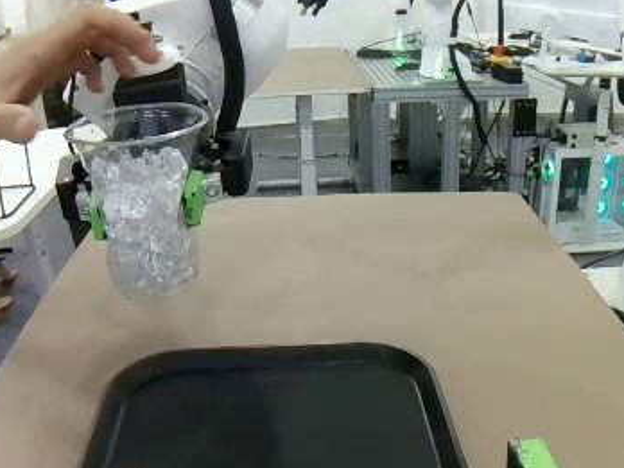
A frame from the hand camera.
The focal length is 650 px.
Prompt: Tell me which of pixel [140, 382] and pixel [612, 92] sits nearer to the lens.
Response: In the depth comparison of pixel [140, 382] and pixel [612, 92], the closer one is pixel [140, 382].

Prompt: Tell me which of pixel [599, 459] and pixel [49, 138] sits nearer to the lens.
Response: In the depth comparison of pixel [599, 459] and pixel [49, 138], the closer one is pixel [599, 459].

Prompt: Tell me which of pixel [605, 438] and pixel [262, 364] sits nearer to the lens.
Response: In the depth comparison of pixel [605, 438] and pixel [262, 364], the closer one is pixel [605, 438].

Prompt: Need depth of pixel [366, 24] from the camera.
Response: The distance from the camera to pixel [366, 24] is 361.5 centimeters.

